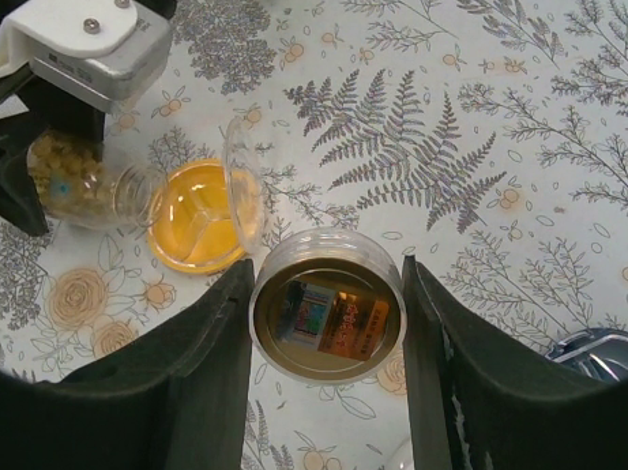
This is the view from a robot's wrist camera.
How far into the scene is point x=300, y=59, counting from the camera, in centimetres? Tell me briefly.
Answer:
Seen from the camera, point x=300, y=59 lies at a depth of 37.6 centimetres.
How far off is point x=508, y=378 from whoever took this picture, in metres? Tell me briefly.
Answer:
Point x=508, y=378 lies at roughly 0.072 metres from the camera.
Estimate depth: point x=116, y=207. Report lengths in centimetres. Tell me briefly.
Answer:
Point x=116, y=207 lies at roughly 32.2 centimetres from the camera.
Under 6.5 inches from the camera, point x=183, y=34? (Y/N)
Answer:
N
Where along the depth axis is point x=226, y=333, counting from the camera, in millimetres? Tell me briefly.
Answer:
The range from the camera to point x=226, y=333 is 105 millimetres.
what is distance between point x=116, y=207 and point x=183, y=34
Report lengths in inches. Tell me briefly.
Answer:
The distance of point x=116, y=207 from point x=183, y=34 is about 6.2 inches.
